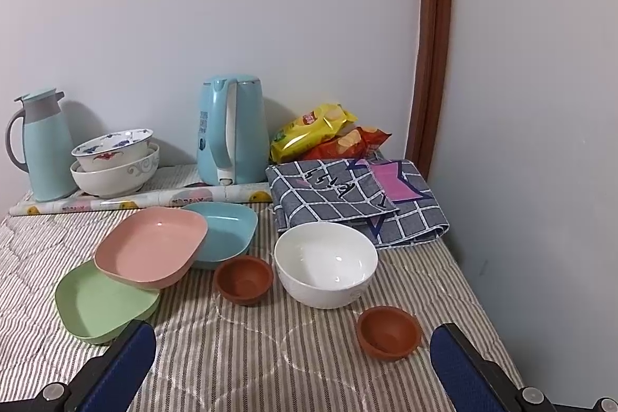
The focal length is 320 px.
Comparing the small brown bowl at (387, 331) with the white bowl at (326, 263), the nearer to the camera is the small brown bowl.
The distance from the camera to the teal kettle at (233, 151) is 0.550 m.
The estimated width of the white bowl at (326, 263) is 0.119 m.
